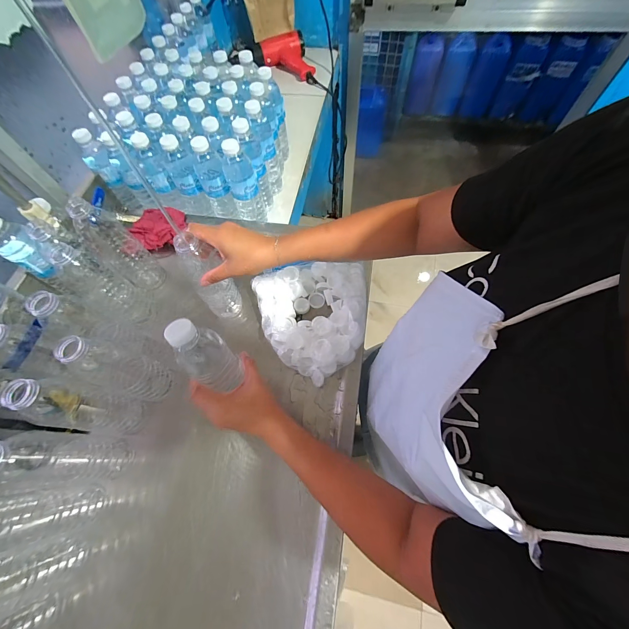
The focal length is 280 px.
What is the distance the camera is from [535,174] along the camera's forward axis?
0.247m

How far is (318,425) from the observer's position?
1.540 feet

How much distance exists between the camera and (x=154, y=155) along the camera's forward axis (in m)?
0.588

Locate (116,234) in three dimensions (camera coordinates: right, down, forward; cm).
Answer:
(-33.6, -13.7, 48.3)

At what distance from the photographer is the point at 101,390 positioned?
396 millimetres

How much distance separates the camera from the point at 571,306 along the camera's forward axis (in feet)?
0.599

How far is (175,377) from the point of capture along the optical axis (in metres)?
0.513

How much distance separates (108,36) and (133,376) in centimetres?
76.9

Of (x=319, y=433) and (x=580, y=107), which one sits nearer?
(x=319, y=433)

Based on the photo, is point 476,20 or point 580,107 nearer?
point 476,20

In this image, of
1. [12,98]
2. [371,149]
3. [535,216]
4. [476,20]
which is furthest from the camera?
[371,149]

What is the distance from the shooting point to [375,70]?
1696 millimetres

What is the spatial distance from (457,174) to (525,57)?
638mm

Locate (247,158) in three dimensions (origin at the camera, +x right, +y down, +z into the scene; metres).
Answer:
(-0.136, -0.319, 0.580)

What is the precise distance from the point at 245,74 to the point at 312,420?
764mm

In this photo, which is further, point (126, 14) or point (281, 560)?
point (126, 14)

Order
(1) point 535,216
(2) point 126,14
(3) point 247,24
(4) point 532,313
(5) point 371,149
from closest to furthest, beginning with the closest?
(4) point 532,313
(1) point 535,216
(2) point 126,14
(3) point 247,24
(5) point 371,149

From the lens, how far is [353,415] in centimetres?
47.3

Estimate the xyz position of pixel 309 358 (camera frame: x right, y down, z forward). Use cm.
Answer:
(-0.9, 7.5, 48.9)

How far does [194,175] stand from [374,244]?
0.415 m

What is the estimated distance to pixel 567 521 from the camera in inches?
6.22

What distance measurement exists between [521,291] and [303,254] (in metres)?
0.272

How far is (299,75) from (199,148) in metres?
0.679
